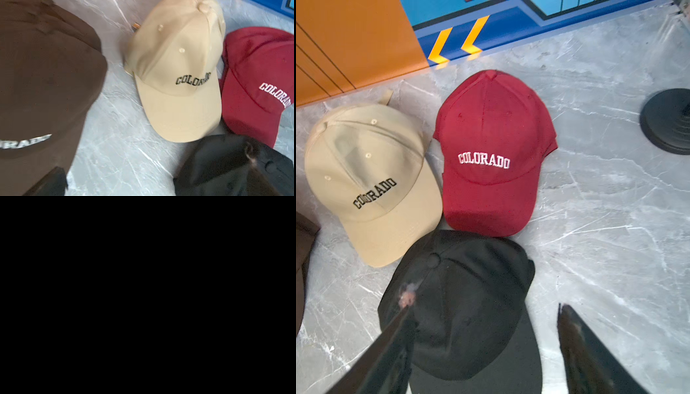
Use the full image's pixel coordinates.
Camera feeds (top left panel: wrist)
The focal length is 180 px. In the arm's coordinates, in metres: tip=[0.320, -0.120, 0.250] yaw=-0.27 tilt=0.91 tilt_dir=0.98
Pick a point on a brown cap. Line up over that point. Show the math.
Brown cap: at (13, 70)
Going straight down, the gripper lands at: (103, 159)
Offset right in the image ≈ -0.107 m
Offset up in the image ≈ 0.079 m
Image right, in the arm's axes = (cos(yaw), sin(yaw)) = (cos(-0.27), sin(-0.27)) = (0.964, -0.267)
Image up, in the arm's axes = (-sin(yaw), cos(yaw)) = (0.267, 0.964)
Move = offset right × image right + offset up × image up = -0.107 × (0.964, -0.267) + 0.079 × (0.267, 0.964) = (-0.082, 0.105) m
Goal = tip + move = (0.320, -0.120) + (-0.082, 0.105) = (0.238, -0.015) m
Distance to move = √((-0.082)² + 0.105²) = 0.133 m
Lined up before the move (within 0.02 m)? 0.133 ≥ 0.02, so no
